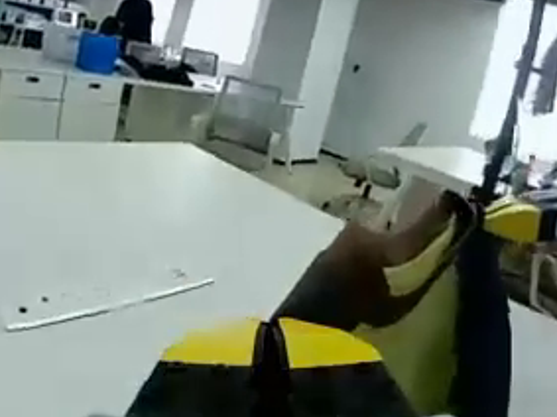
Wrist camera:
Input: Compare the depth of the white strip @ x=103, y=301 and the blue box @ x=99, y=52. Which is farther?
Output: The blue box.
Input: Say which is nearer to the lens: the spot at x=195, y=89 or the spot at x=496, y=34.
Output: The spot at x=195, y=89.
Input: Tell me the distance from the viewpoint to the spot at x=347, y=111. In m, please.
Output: About 5.14 m.
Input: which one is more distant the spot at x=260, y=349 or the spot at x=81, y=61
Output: The spot at x=81, y=61.
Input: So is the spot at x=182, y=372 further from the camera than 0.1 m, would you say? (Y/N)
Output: N.
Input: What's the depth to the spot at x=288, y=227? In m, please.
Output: About 0.82 m.
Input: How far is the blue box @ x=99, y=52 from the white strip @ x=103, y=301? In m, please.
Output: About 2.30 m.
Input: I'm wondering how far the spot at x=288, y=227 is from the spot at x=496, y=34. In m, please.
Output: About 4.66 m.
